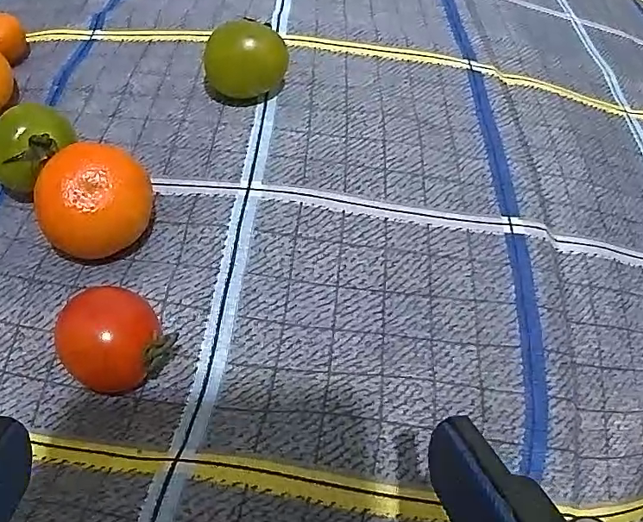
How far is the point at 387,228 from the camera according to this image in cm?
19.9

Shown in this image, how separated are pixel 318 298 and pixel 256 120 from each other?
9.2cm

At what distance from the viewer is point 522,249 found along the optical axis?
19.9cm

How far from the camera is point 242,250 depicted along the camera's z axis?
7.29 inches

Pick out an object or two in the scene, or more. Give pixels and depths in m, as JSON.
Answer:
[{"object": "checked tablecloth", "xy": [363, 224], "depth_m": 0.198}]

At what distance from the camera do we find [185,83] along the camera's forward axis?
0.783 feet

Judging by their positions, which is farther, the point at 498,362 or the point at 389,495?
the point at 498,362

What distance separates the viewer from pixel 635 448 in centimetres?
15.5

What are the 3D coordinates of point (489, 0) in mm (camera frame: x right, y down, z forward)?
(123, -178, 325)

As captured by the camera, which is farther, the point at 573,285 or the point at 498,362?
the point at 573,285

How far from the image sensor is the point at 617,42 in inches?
12.78

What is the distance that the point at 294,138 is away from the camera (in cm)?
22.2

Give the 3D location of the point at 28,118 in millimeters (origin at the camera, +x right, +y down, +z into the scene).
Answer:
(-108, -55, 173)

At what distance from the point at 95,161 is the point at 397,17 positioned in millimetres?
212

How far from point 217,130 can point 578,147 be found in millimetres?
176

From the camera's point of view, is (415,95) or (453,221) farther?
(415,95)

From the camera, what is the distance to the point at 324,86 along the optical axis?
245mm

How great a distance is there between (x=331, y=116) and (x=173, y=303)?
11.4 cm
